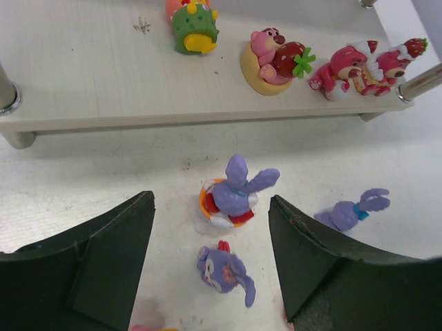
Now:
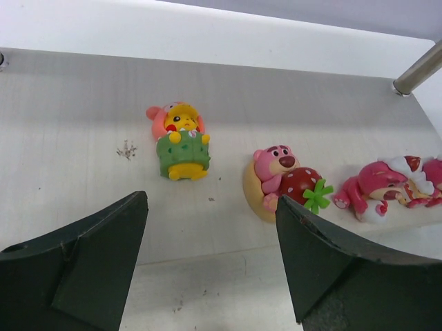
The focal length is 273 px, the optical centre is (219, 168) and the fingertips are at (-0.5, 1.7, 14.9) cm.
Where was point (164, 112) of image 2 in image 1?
out of view
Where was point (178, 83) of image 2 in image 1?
out of view
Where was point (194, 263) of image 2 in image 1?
[196, 135]
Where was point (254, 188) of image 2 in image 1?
[251, 63]
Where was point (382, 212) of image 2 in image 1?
[346, 88]
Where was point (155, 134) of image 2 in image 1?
[170, 9]
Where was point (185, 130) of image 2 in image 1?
[199, 4]
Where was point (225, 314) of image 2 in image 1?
[223, 173]
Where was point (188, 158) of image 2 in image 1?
[203, 27]
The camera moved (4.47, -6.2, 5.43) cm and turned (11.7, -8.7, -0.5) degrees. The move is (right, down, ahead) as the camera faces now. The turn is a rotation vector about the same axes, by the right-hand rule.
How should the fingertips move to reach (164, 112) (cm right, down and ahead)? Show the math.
Match in image 1: out of view, so can't triangulate
Depth ~ 20.3 cm
Right of the camera = (x - centre x) * depth / focal length = (164 - 219) * 20.3 / 273 = -4.1 cm
Down from the camera = (y - centre y) * depth / focal length = (112 - 168) * 20.3 / 273 = -4.2 cm
From the fingertips = (right, down, depth) - fingertips = (-4.1, -4.2, 20.3) - (-0.5, 1.7, 14.9) = (-3.6, -5.9, 5.4) cm
Between the fingers? no
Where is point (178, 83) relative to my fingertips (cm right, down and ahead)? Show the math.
Match in image 1: out of view, so can't triangulate
Depth ~ 26.5 cm
Right of the camera = (x - centre x) * depth / focal length = (178 - 219) * 26.5 / 273 = -4.0 cm
Down from the camera = (y - centre y) * depth / focal length = (83 - 168) * 26.5 / 273 = -8.3 cm
From the fingertips = (right, down, depth) - fingertips = (-4.0, -8.3, 26.5) - (-0.5, 1.7, 14.9) = (-3.5, -10.0, 11.6) cm
Between the fingers? no
